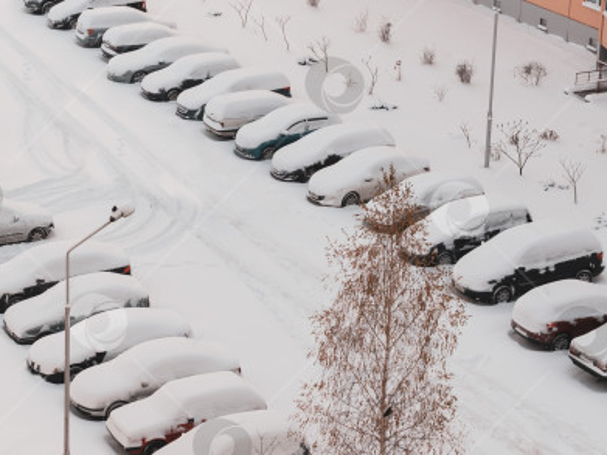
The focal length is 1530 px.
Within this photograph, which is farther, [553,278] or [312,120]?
[312,120]

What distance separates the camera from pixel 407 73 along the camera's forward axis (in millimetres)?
46499

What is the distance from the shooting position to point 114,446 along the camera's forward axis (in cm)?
2743

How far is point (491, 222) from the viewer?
35.0 meters

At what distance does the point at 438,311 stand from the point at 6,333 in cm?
1161

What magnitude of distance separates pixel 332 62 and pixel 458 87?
4004 millimetres

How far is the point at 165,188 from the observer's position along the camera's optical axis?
126 feet

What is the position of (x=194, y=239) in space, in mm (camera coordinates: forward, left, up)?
(35910, 2547, -292)

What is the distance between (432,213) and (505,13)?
19.1 m

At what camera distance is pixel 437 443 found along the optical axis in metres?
25.6

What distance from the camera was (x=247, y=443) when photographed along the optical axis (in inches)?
1027

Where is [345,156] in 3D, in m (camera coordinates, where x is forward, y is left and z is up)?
(38.98, -1.06, 1.81)

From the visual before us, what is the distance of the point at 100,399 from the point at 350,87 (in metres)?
19.2

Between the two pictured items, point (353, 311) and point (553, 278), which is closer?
point (353, 311)

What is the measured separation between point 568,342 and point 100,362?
9391mm

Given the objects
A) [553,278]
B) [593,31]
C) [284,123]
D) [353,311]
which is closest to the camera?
[353,311]

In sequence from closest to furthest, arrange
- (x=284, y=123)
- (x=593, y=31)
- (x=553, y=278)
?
1. (x=553, y=278)
2. (x=284, y=123)
3. (x=593, y=31)

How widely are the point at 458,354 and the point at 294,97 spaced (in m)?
15.2

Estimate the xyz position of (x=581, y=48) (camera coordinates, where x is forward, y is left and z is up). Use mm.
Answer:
(49122, -8731, 5628)

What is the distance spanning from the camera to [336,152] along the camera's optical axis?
128ft

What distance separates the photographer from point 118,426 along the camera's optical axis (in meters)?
27.1

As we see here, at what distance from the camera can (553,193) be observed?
1512 inches
